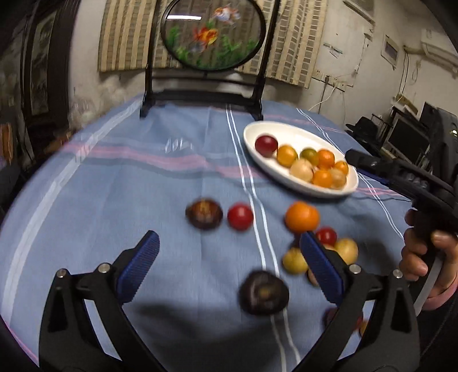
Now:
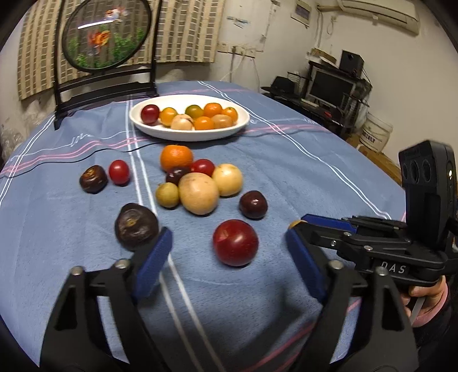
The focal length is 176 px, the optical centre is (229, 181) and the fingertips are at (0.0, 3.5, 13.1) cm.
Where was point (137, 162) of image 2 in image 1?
[257, 207]
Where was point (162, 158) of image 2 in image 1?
[289, 215]
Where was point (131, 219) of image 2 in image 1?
[266, 290]
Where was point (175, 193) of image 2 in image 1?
[307, 265]
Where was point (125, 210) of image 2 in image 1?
[258, 277]
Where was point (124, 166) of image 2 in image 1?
[249, 214]
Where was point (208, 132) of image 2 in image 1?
[328, 192]
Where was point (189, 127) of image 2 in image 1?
[310, 179]
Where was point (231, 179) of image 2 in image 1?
[351, 258]
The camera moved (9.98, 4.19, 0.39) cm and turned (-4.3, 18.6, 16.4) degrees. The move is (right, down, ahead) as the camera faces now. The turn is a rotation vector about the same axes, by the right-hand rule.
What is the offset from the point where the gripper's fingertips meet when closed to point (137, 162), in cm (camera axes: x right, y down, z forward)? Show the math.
Match in image 1: (257, 207)
Lens distortion: too large to triangulate
Depth by eye ≈ 23.1 cm
Right of the camera ≈ -13.3 cm
Down from the camera ≈ -2.8 cm
From the fingertips = (right, down, depth) - fingertips = (-13.3, -2.8, 23.1) - (0.0, 3.5, 13.1) = (-13.3, -6.3, 10.0) cm
If I closed now, would that point be between the fingertips? no
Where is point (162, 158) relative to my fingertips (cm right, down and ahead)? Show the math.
Match in image 1: (289, 215)
Lens distortion: too large to triangulate
Depth by eye ≈ 20.9 cm
Right of the camera ≈ -8.4 cm
Down from the camera ≈ -2.8 cm
From the fingertips = (right, down, depth) - fingertips = (-8.4, -2.8, 20.9) - (0.0, 3.5, 13.1) = (-8.4, -6.3, 7.8) cm
If I closed now, would that point be between the fingertips? no
